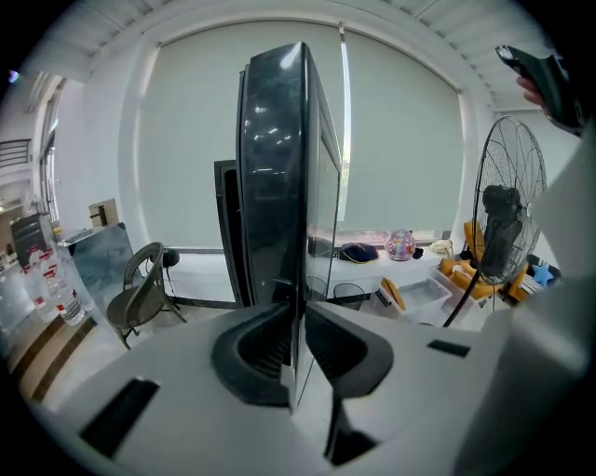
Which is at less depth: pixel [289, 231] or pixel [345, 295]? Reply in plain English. It looks like pixel [289, 231] is nearer.
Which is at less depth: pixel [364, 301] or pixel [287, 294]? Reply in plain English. It looks like pixel [287, 294] is nearer.
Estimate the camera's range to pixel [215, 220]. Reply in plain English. Approximately 97 cm.
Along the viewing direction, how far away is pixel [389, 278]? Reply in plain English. Approximately 106 cm.
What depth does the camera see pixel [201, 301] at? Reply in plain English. Pixel [201, 301] sits about 97 cm away.
